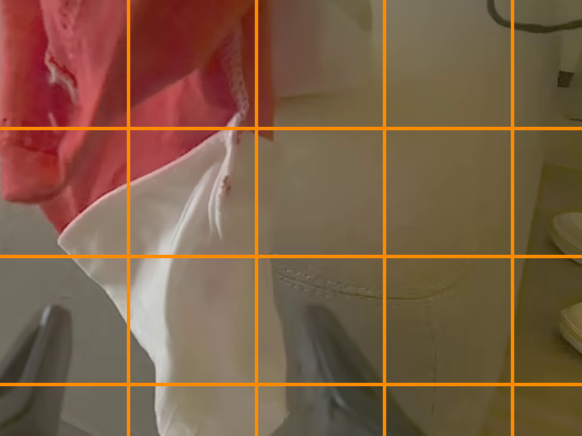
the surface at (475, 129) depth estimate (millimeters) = 518
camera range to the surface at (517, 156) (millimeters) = 543
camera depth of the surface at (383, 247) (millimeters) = 378
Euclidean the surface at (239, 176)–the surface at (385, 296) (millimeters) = 212
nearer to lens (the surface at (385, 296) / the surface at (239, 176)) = surface at (239, 176)
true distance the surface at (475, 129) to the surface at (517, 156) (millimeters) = 54
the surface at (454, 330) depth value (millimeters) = 373
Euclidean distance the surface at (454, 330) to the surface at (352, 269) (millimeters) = 74
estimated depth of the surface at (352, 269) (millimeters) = 367
